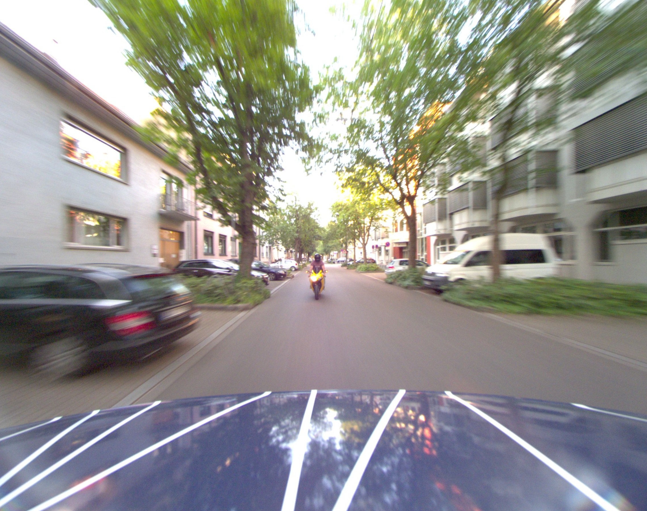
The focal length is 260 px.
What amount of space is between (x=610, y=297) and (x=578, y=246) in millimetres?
6337

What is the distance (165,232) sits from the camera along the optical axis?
17467mm

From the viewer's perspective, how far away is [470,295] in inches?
326

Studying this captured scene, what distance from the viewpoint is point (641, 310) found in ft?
21.1

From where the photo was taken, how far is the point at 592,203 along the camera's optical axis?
32.2 ft

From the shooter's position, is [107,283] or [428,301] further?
[428,301]

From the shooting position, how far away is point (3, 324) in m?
3.07

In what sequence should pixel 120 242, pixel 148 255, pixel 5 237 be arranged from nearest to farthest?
pixel 5 237, pixel 120 242, pixel 148 255

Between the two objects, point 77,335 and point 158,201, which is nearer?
point 77,335

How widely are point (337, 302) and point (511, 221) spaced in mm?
11342

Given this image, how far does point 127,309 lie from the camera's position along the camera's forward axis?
326 cm

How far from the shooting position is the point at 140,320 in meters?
3.31

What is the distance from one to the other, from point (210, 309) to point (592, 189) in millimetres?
13832

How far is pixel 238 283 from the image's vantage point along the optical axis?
9415mm

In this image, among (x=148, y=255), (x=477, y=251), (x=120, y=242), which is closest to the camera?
(x=477, y=251)

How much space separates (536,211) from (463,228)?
5.53 metres

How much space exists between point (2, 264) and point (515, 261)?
18.2m

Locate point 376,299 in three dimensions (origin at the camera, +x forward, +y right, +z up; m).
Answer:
(10.24, 2.04, -1.73)

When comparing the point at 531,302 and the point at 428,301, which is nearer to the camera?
the point at 531,302

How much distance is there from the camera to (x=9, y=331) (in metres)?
3.02

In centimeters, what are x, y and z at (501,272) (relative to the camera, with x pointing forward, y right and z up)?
(813, 538, -53)

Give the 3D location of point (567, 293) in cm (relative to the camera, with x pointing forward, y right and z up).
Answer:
(709, 638, -100)

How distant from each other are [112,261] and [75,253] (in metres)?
1.73
